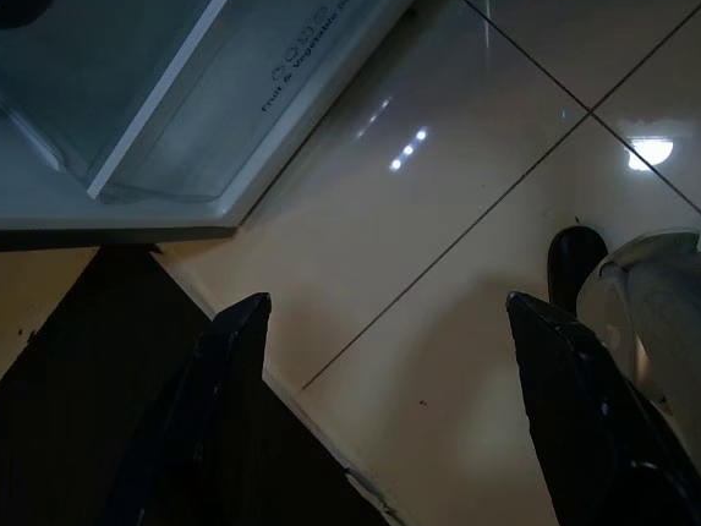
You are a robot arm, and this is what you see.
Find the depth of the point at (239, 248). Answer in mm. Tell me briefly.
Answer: The point at (239, 248) is at a depth of 679 millimeters.
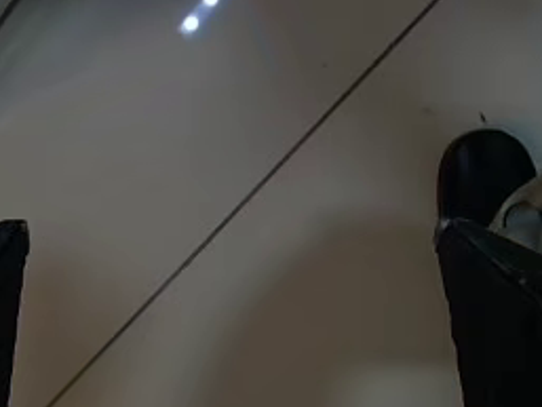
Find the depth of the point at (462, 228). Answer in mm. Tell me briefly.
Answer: The point at (462, 228) is at a depth of 113 millimeters.
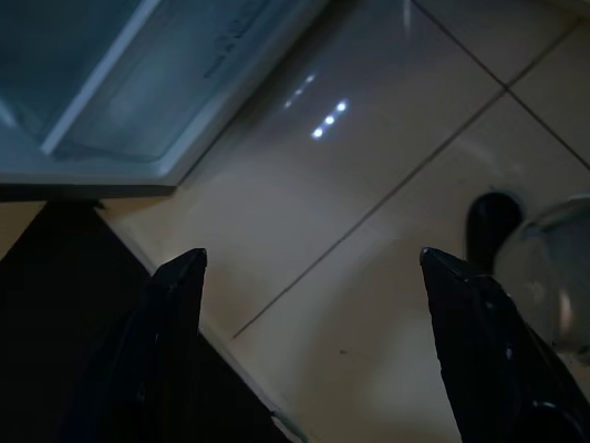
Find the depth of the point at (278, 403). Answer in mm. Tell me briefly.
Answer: The point at (278, 403) is at a depth of 647 millimeters.
